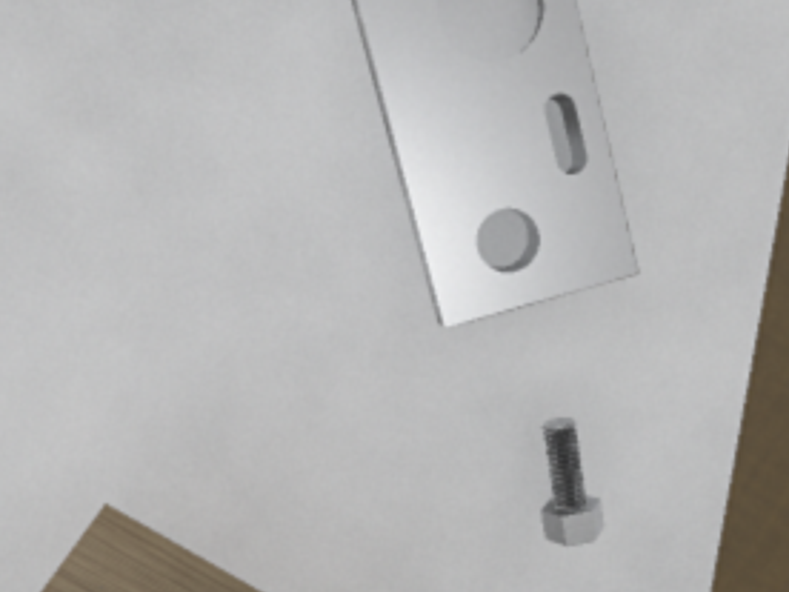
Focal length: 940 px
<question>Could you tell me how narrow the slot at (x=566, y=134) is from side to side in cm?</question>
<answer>0.7 cm</answer>
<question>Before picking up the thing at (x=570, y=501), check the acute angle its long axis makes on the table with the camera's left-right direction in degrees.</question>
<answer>80°</answer>
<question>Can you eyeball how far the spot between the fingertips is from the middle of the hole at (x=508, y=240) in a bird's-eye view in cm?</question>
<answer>6.8 cm</answer>
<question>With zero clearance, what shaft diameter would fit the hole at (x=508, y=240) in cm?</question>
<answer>1.4 cm</answer>
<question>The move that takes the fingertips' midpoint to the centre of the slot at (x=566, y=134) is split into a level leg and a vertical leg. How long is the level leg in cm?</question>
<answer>9.3 cm</answer>
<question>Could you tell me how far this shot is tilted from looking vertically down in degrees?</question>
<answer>7°</answer>
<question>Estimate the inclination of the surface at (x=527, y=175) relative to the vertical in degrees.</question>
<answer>90°</answer>
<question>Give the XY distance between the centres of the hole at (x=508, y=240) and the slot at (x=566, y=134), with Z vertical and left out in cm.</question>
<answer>2.6 cm</answer>
